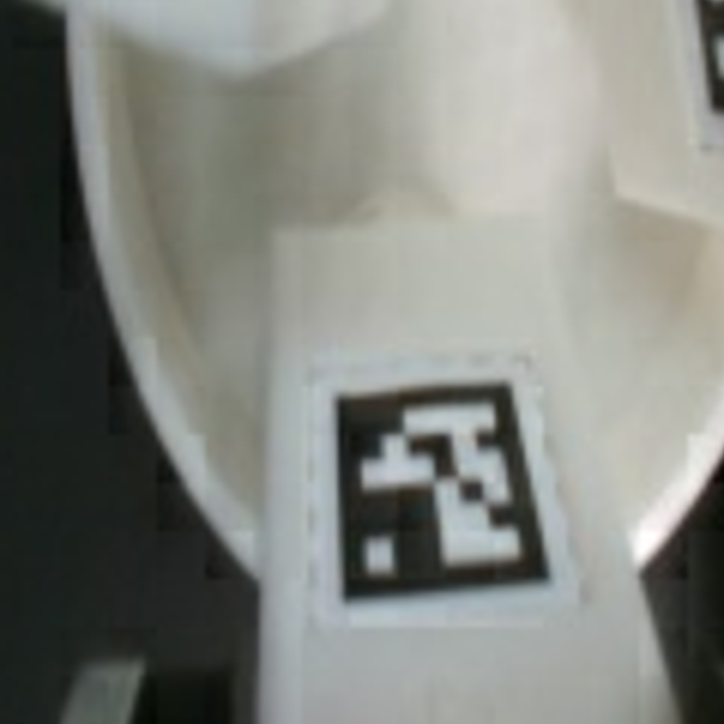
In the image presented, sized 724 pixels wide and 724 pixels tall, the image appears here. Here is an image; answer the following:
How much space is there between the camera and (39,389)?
15.3 centimetres

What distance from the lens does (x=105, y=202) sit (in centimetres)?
12.0

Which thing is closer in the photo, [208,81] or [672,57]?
[672,57]

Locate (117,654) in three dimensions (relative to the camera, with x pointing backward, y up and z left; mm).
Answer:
(-162, -27, 40)

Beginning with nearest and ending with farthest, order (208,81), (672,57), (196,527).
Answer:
1. (672,57)
2. (208,81)
3. (196,527)

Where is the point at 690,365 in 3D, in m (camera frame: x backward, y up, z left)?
(-0.142, 0.000, -0.050)

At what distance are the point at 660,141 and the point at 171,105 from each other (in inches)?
2.64

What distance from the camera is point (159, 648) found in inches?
6.41

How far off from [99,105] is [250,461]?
3.6cm

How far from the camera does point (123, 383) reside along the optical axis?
0.155 metres

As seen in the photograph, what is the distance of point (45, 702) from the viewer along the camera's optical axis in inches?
6.32

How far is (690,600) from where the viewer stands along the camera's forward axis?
180 mm

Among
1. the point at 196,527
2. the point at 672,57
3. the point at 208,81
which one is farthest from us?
the point at 196,527

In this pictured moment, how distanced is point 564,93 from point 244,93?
49mm

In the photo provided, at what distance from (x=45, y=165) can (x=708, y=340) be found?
10.2cm

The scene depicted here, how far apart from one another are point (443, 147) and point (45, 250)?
62 millimetres

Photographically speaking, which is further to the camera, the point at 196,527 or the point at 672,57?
the point at 196,527

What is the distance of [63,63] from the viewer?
146 mm

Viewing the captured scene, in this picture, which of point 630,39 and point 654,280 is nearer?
point 630,39

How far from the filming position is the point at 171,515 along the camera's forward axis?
0.524 ft

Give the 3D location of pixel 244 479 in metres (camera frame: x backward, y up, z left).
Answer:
(-0.135, -0.009, 0.016)

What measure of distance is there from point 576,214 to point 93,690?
9.2 centimetres

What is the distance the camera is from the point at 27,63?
145 millimetres
